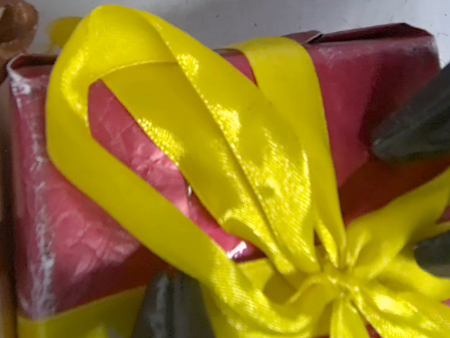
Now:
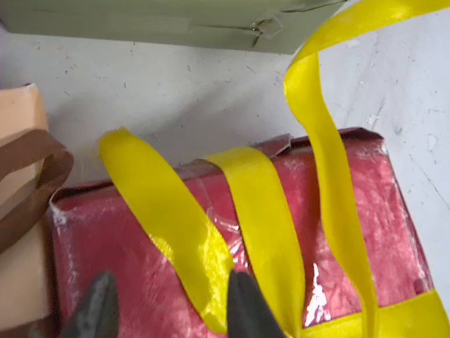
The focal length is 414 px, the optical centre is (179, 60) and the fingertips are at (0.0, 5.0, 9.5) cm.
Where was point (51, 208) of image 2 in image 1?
[10, 74]
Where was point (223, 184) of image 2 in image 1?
[244, 68]
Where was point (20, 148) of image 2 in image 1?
out of view
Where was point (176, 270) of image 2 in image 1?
[179, 168]
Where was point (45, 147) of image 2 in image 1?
out of view
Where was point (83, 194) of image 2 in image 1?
[54, 64]
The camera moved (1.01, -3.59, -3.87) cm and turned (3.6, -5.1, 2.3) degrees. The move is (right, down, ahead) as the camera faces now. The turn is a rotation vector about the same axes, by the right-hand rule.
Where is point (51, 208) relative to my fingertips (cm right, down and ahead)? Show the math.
Match in image 1: (10, 74)
Lens distortion: small, but non-square pixels can throw off triangulation
Depth by eye ≈ 14.2 cm
Right of the camera ≈ -4.4 cm
Down from the camera ≈ 4.7 cm
Offset = (right, down, depth) - fingertips = (-4.4, 4.7, 14.2) - (0.0, 5.0, 9.5) = (-4.4, -0.3, 4.7) cm
Between the fingers? no
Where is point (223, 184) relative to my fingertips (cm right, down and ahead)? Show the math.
Match in image 1: (244, 68)
Lens distortion: small
Corrected for the turn = (244, 68) rotated by (-3.6, 5.1, -2.3) degrees = (283, 91)
Parallax in y = 91 - 184 = -93 px
Pixels from centre = 91 - 60 = 31 px
Depth = (focal length * move down - pixels from centre * move ahead) / parallax = (414 * (-3.59) - 31 * (-3.87)) / (-93) = (-1486.26 - (-119.97)) / (-93) = -1366.29 / (-93) = 14.7 cm
Right of the camera ≈ 1.5 cm
Down from the camera ≈ 4.1 cm
Offset = (right, down, depth) - fingertips = (1.5, 4.1, 14.7) - (0.0, 5.0, 9.5) = (1.5, -0.9, 5.2) cm
Between the fingers? no
